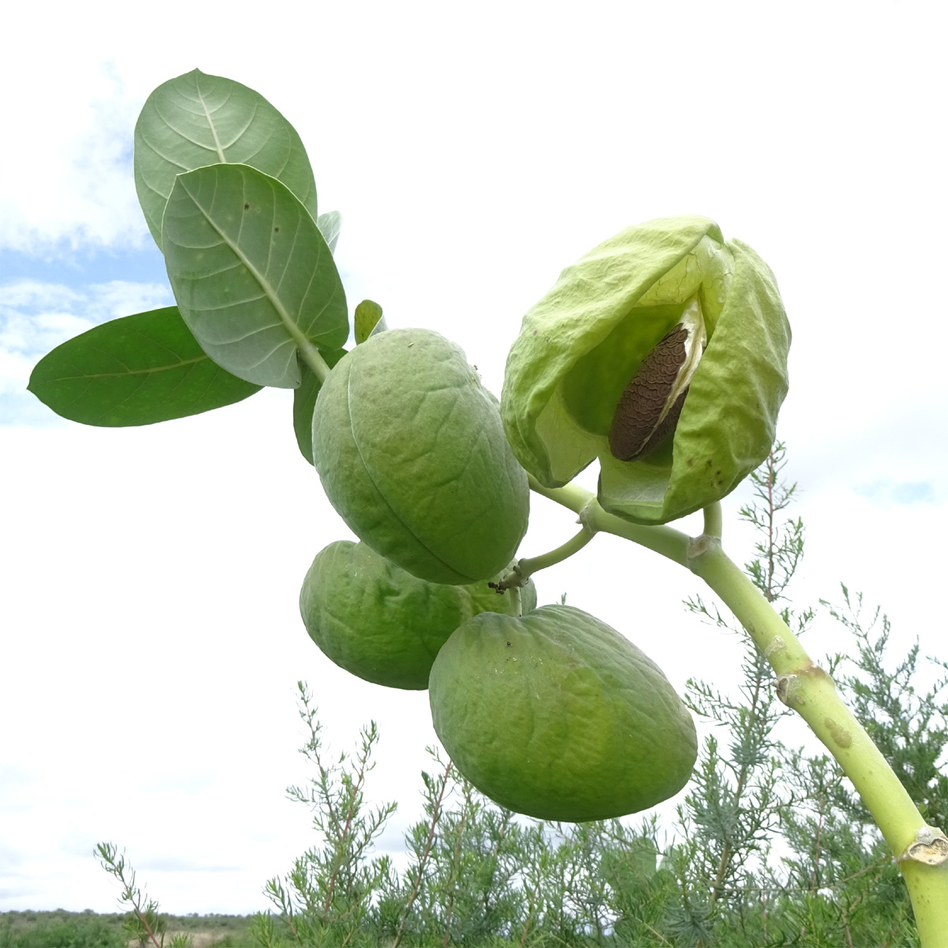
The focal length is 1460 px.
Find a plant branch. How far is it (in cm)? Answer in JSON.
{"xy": [616, 523], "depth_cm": 48.4}
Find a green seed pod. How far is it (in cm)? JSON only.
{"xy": [651, 370], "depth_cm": 45.4}
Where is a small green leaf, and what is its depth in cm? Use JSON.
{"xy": [133, 373], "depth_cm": 59.7}
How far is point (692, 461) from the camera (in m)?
0.421
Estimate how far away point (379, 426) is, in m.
0.464
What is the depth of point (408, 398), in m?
0.466
